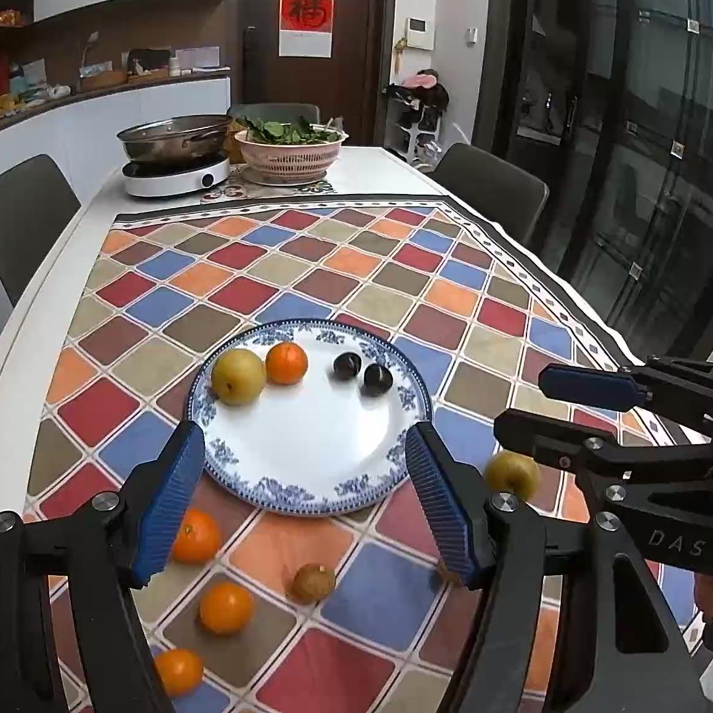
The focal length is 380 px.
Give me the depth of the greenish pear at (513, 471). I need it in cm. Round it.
24

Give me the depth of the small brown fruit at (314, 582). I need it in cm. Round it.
20

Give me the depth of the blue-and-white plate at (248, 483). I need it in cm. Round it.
27

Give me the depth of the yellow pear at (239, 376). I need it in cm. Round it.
31

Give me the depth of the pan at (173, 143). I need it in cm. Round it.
66

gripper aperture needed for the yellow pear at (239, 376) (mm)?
49

